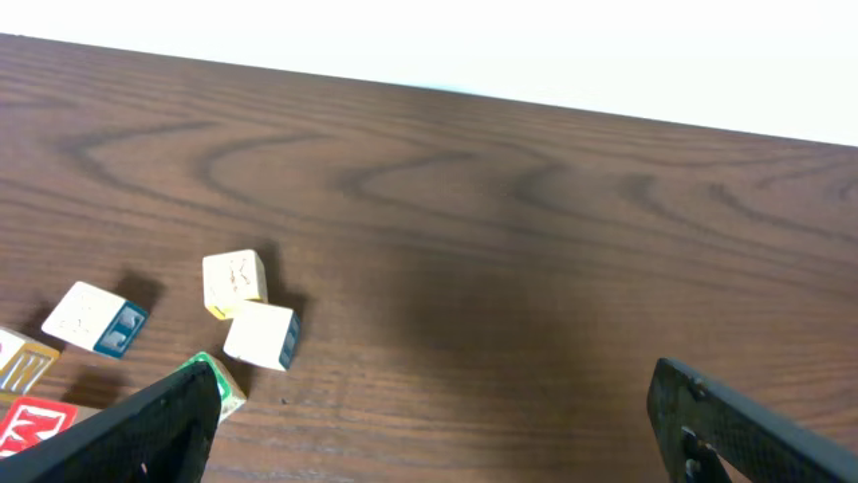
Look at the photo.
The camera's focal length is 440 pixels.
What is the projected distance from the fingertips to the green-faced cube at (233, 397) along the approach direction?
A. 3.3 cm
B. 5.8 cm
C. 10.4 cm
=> C
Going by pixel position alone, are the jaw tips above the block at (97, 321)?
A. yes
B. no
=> B
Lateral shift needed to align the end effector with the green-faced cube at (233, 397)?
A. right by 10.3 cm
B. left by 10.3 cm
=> B
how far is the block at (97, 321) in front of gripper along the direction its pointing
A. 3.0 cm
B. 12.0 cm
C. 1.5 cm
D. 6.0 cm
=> B
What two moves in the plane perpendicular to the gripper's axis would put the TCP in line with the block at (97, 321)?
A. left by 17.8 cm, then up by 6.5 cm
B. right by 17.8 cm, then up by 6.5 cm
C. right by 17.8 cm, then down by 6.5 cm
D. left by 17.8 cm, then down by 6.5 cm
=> D
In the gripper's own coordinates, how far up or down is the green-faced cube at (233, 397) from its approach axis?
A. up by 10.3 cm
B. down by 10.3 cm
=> B
